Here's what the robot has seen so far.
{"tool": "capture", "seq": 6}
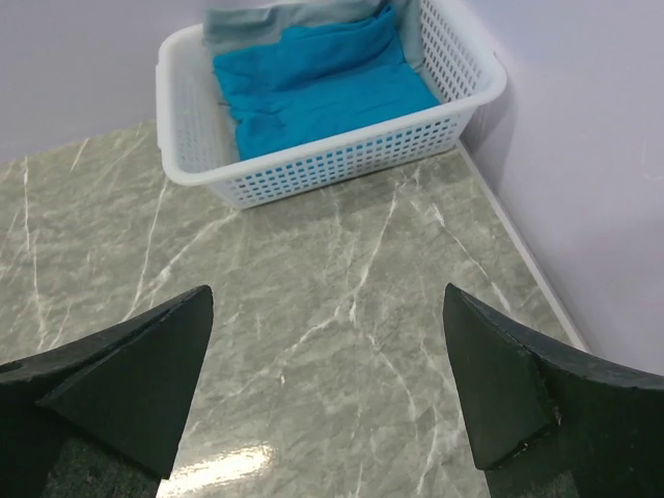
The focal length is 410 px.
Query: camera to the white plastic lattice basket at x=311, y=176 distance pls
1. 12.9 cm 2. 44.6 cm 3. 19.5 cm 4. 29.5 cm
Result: 2
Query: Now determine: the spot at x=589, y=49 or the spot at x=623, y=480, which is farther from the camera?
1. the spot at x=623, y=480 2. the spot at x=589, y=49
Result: 2
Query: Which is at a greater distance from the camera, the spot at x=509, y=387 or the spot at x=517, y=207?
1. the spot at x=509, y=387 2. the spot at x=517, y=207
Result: 2
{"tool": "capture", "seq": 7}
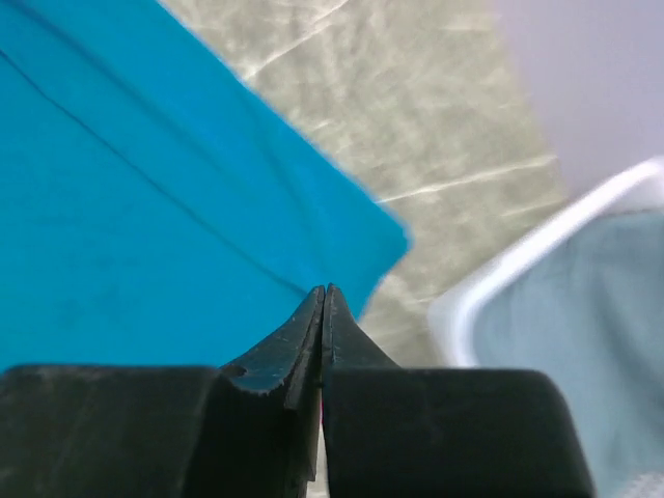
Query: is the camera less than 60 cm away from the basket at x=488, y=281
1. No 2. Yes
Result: 2
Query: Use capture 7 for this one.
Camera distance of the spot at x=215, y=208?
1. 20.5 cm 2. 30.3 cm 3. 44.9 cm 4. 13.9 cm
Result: 2
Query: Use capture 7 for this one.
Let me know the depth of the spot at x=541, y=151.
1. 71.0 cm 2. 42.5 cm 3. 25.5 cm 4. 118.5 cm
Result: 2
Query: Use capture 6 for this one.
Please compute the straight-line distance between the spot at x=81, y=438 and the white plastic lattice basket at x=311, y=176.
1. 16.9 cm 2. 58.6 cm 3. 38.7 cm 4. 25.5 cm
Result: 3
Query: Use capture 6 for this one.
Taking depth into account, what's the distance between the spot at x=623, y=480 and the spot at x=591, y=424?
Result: 0.8 cm
